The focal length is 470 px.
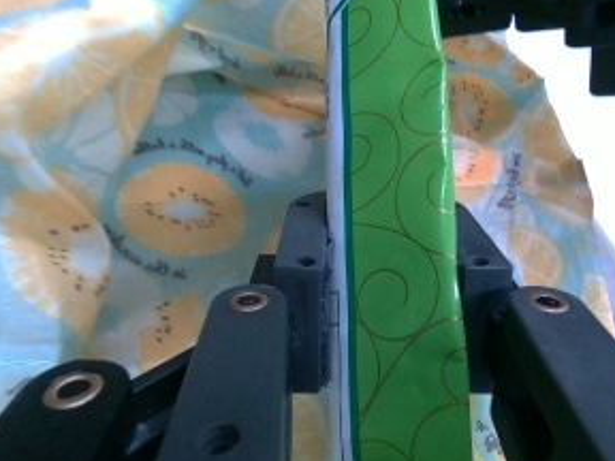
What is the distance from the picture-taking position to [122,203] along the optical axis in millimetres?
184

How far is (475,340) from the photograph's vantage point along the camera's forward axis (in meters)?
0.080

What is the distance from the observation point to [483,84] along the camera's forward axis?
0.689ft

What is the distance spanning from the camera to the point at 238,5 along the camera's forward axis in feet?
0.557

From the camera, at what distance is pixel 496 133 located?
216 millimetres

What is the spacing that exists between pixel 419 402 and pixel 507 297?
24 mm

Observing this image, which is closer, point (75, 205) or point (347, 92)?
point (347, 92)

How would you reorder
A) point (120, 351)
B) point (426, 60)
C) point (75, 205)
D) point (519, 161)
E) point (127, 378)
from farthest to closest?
point (519, 161), point (120, 351), point (75, 205), point (426, 60), point (127, 378)

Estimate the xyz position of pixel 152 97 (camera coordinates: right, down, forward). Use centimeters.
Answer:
(-4.3, -3.7, 13.4)

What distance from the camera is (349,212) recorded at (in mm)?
84

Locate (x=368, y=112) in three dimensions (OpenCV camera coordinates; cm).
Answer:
(1.2, -2.2, 8.7)

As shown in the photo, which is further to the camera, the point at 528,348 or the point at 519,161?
the point at 519,161

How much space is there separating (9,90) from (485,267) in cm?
9.4

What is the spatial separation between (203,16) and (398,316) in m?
0.142

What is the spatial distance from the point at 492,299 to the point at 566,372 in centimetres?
2.3

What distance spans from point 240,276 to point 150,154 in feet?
0.218

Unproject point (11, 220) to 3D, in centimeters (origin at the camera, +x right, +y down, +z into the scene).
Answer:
(-6.2, -0.2, 10.2)

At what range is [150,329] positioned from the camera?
159 millimetres

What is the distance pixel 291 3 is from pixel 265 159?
0.243 feet

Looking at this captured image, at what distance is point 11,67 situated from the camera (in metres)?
0.092

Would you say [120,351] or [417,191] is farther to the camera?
[120,351]

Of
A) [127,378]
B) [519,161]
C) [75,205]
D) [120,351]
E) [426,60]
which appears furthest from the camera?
[519,161]

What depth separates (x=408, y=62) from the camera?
87 mm
